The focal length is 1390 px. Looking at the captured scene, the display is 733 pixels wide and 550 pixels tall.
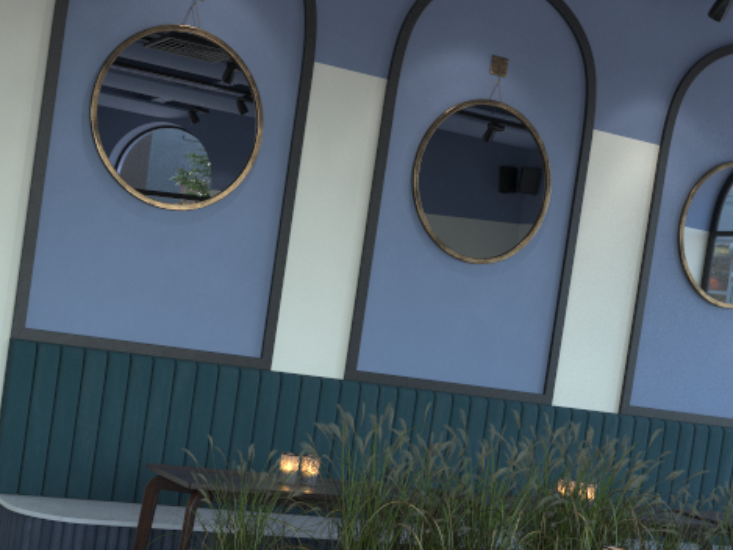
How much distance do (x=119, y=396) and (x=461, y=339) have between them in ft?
6.34

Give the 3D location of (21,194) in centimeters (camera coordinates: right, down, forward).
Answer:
(-155, -36, 623)

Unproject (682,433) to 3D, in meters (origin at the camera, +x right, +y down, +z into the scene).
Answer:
(1.82, 0.92, 8.01)

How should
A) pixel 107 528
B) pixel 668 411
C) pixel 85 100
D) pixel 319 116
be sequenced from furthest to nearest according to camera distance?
pixel 668 411
pixel 319 116
pixel 85 100
pixel 107 528

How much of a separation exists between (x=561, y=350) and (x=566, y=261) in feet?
1.61

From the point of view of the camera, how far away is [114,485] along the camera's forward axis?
6.40m

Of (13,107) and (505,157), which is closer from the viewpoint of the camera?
(13,107)

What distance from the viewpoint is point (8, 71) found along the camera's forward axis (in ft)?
20.3

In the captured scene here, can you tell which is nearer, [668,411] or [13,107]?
[13,107]

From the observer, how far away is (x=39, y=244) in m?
6.27

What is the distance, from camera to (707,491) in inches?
319

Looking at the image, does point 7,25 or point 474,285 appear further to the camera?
point 474,285

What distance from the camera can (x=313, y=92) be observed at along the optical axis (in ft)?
22.6

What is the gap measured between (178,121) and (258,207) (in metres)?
0.57

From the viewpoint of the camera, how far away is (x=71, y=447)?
6.29 m

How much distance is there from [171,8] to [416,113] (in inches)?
54.8

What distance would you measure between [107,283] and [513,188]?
230 cm

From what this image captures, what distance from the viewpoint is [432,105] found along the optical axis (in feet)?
23.7

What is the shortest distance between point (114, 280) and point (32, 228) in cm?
46

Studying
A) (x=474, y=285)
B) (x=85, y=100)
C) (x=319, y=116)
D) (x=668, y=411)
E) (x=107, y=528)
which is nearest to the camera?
(x=107, y=528)

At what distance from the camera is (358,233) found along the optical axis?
23.1ft

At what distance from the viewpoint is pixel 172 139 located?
6548 mm

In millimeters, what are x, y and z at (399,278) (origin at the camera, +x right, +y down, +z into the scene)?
(168, 23, 7170)
